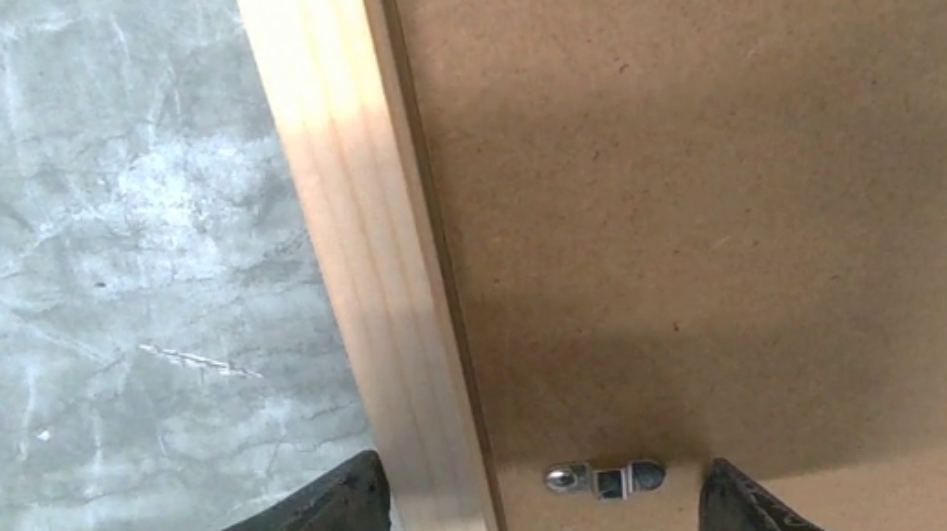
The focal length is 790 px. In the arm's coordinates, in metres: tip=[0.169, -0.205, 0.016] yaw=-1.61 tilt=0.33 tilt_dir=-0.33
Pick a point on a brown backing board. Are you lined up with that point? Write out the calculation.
Brown backing board: pixel (898, 193)
Going straight down, the gripper lands at: (541, 452)
Gap right in the picture ≈ 0.059 m
Gap up in the picture ≈ 0.051 m
Picture right, in the arm's axes = (cos(yaw), sin(yaw)) = (cos(-1.61), sin(-1.61)) = (-0.039, -0.999)
Picture up, in the arm's axes = (-sin(yaw), cos(yaw)) = (0.999, -0.039)
Move = gap right × picture right + gap up × picture up = 0.059 × (-0.039, -0.999) + 0.051 × (0.999, -0.039) = (0.049, -0.061) m
New position = tip + move = (0.169, -0.205) + (0.049, -0.061) = (0.218, -0.266) m
Distance to move = √(0.049² + (-0.061)²) = 0.078 m
Lined up (within 0.02 m)? 0.078 ≥ 0.02, so no
